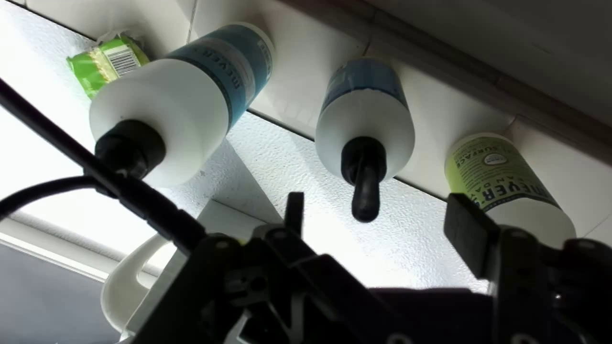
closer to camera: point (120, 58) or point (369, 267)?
point (120, 58)
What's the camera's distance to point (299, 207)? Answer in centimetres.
14.6 cm
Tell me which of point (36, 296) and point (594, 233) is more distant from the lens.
point (36, 296)
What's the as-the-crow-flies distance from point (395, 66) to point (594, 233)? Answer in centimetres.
28.8 cm
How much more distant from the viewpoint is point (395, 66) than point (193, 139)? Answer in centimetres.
13.6 cm
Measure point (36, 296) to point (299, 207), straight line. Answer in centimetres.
206.1 cm
